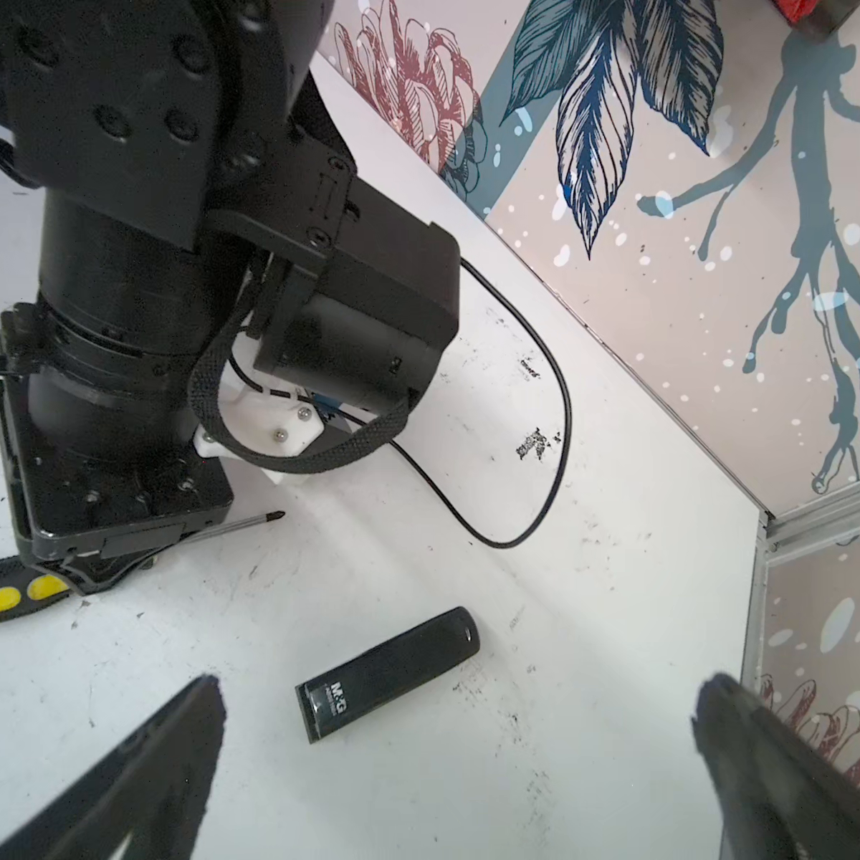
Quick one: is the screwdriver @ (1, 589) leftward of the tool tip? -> yes
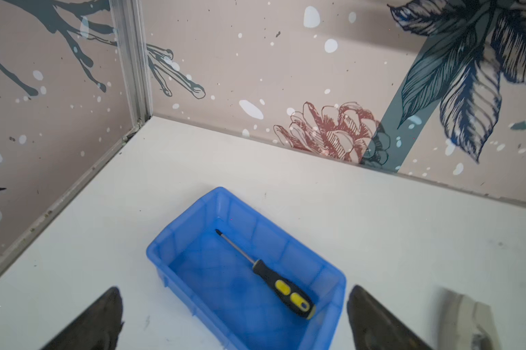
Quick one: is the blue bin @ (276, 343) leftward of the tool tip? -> no
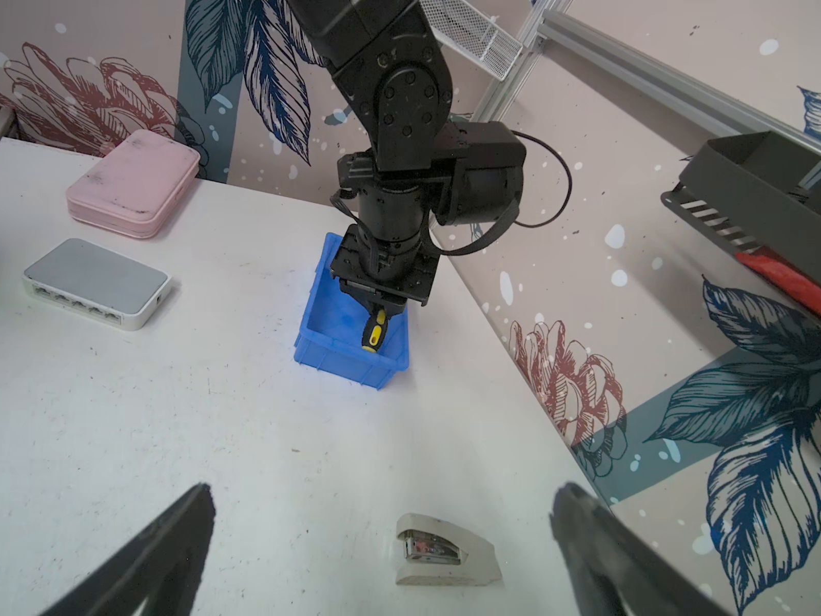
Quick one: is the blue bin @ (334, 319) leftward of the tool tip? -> yes
